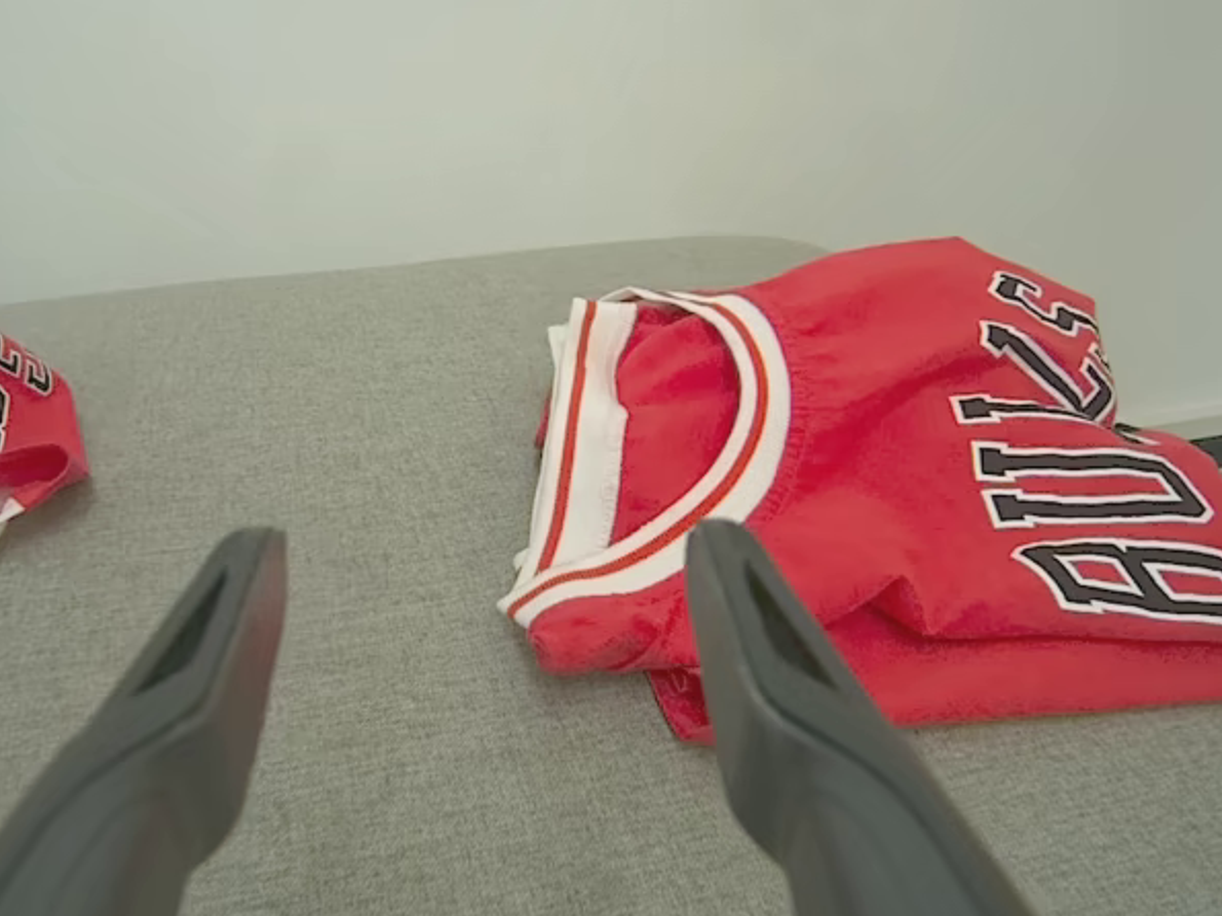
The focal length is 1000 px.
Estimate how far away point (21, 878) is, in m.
0.07
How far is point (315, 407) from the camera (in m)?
0.35
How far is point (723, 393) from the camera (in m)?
0.30
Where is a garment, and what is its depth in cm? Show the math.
Pixel: (853, 405)
Edge pixels: (532, 510), (1208, 462)
Apparent size = √((1208 - 532)² + (510 - 462)²) = 678 px
Real size ≈ 19.4 cm
Distance = focal length × real size / apparent size = 1000 × 19.4 / 678 = 28.6 cm
